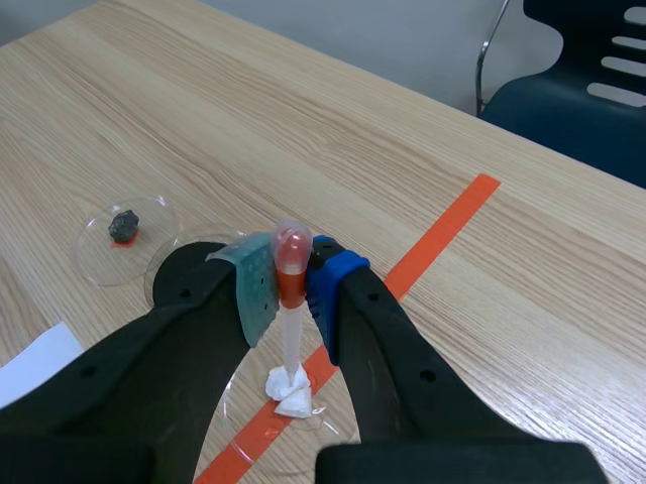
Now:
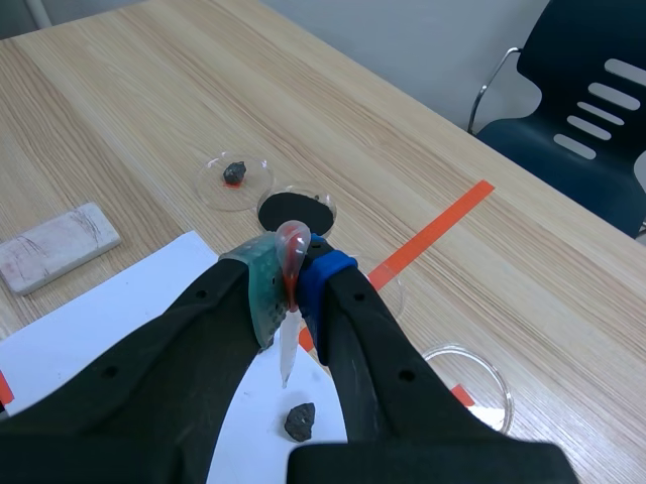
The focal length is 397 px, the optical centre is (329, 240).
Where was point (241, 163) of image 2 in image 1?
[128, 213]
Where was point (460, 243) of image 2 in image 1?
[453, 282]
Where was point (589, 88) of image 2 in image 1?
[626, 16]
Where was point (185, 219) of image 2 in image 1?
[54, 306]
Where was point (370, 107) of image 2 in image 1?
[317, 98]
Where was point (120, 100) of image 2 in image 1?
[0, 150]
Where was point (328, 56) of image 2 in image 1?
[263, 43]
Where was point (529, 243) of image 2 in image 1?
[564, 264]
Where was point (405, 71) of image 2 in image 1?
[391, 44]
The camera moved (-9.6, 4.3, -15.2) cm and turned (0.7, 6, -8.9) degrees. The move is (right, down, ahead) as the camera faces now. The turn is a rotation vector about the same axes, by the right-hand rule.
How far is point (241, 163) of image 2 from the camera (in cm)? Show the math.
Same point in image 1: (128, 213)
Lens distortion: small
With the camera's turn undone = (128, 213) rotated by (-0.7, -6, 8.9) degrees = (80, 180)
Disparity in x = 80 - 241 = -161 px
Pixels from centre = 80 - 329 = -249 px
Depth = (focal length * move right - pixels from centre * move ahead) / disparity = (397 * (-9.6) - (-249) * (-15.2)) / (-161) = (-3811.2 - 3784.8) / (-161) = -7596 / (-161) = 47.2 cm
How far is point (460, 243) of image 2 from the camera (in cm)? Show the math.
Same point in image 1: (453, 282)
Lens distortion: small
With the camera's turn undone = (453, 282) rotated by (-0.7, -6, 8.9) degrees = (401, 301)
Disparity in x = 401 - 460 = -59 px
Pixels from centre = 401 - 329 = 72 px
Depth = (focal length * move right - pixels from centre * move ahead) / disparity = (397 * (-9.6) - 72 * (-15.2)) / (-59) = (-3811.2 - (-1094.4)) / (-59) = -2716.8 / (-59) = 46.0 cm
